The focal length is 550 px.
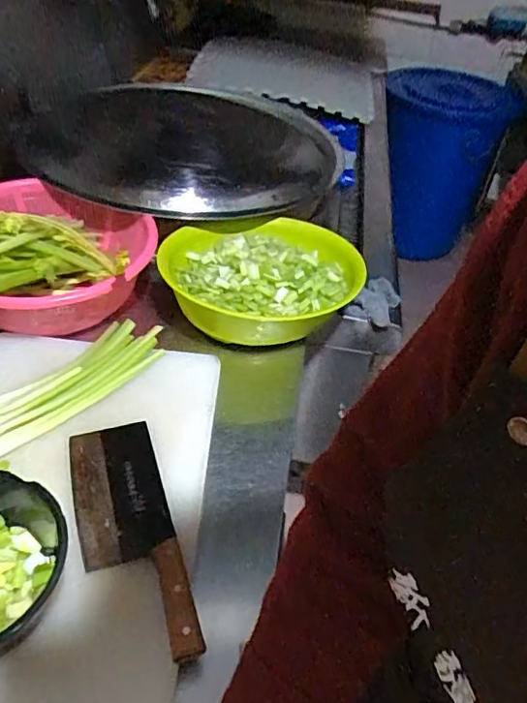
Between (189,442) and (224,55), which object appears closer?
(189,442)

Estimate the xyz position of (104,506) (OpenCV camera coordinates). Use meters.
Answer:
(-0.175, 0.171, 0.599)

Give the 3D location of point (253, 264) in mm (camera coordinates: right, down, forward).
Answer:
(-16, -136, 853)

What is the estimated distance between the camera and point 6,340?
79.5cm

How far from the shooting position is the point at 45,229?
32.53 inches

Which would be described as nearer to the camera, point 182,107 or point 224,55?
point 182,107

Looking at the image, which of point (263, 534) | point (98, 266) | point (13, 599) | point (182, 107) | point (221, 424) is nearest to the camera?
point (13, 599)

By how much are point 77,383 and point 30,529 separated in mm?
221

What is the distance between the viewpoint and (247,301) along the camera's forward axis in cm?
83.6

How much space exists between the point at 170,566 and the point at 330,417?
25.29 inches

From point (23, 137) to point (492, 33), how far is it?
2.246 meters

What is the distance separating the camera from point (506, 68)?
2340mm

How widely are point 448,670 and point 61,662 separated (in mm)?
379

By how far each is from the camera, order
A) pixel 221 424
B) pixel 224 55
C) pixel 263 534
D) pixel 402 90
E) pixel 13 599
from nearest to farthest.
pixel 13 599
pixel 263 534
pixel 221 424
pixel 224 55
pixel 402 90

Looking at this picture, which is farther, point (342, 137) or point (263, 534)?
point (342, 137)

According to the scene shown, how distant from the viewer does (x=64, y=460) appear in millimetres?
654

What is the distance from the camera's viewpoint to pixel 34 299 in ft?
2.352

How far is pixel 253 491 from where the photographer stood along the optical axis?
0.675 m

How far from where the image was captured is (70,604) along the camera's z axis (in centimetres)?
52.6

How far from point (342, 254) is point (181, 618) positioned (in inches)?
24.79

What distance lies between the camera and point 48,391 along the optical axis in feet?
2.311

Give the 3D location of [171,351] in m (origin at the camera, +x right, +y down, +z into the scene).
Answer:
(-0.137, 0.001, 0.813)

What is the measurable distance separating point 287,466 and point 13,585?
339 millimetres
